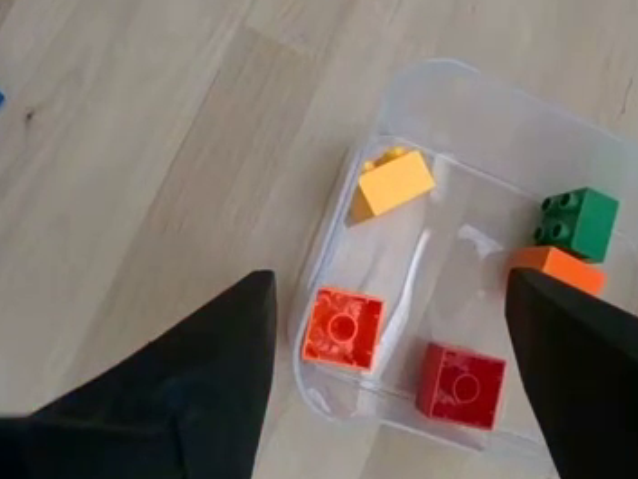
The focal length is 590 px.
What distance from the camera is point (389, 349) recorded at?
29.0 centimetres

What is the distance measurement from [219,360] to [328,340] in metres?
0.189

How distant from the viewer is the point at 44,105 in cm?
26.4

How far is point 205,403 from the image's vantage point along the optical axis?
6.7cm

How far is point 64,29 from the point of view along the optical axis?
0.268 meters

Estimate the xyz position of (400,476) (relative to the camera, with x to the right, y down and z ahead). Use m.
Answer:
(0.039, 0.114, 0.288)

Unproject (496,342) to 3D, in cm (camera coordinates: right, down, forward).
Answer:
(9.1, 5.2, 30.1)

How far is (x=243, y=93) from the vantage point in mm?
283

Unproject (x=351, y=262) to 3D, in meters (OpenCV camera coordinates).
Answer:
(0.016, 0.011, 0.289)

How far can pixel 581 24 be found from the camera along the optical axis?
0.323 m

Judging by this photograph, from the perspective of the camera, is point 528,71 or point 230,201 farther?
point 528,71

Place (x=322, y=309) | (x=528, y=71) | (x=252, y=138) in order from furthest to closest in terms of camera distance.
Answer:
1. (x=528, y=71)
2. (x=252, y=138)
3. (x=322, y=309)

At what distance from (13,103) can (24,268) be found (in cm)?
7.3

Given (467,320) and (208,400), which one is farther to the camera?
(467,320)

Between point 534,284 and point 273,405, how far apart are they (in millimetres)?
202

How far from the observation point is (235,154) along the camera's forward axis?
0.280 metres

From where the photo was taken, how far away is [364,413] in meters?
0.286

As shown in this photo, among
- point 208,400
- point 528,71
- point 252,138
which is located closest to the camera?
point 208,400

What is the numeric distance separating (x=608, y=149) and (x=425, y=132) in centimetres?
8.5

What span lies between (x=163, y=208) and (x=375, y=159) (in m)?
0.105

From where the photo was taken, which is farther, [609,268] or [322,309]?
[609,268]

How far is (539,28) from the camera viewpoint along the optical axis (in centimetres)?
31.7

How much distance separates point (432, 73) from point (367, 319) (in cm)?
10.9
